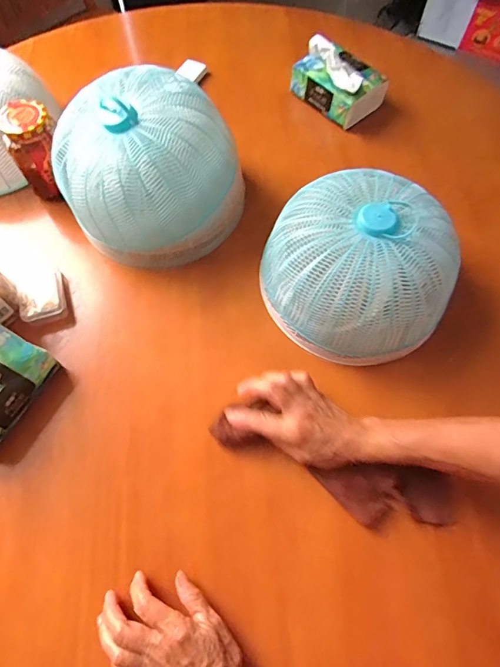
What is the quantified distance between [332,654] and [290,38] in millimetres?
934

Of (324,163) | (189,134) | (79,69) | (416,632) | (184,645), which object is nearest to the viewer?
(184,645)

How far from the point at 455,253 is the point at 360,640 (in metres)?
0.419

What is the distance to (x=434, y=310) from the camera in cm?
47.4

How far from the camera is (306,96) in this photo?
2.348ft

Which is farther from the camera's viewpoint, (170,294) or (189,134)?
(170,294)

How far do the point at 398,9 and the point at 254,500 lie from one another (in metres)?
2.186

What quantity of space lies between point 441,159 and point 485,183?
0.252ft

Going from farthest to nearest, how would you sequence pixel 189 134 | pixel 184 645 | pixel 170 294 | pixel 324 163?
pixel 324 163 → pixel 170 294 → pixel 189 134 → pixel 184 645

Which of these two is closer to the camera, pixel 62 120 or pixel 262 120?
pixel 62 120

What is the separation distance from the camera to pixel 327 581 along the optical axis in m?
0.436

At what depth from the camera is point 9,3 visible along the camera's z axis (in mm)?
1192

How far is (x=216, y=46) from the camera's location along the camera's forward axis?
2.593 ft

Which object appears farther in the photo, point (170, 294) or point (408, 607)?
point (170, 294)

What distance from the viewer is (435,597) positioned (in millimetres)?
432

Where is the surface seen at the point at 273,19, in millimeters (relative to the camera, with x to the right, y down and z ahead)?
(45, -610, 819)

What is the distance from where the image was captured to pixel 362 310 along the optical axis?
1.549ft

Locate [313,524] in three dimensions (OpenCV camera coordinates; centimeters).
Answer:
(6.9, 20.8, 45.8)

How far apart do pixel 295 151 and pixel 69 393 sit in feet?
1.646

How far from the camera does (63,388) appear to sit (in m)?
0.527

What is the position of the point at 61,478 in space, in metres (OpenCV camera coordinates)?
(-0.216, 0.166, 0.483)

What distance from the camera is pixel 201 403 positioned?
513mm

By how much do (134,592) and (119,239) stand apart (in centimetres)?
39.6
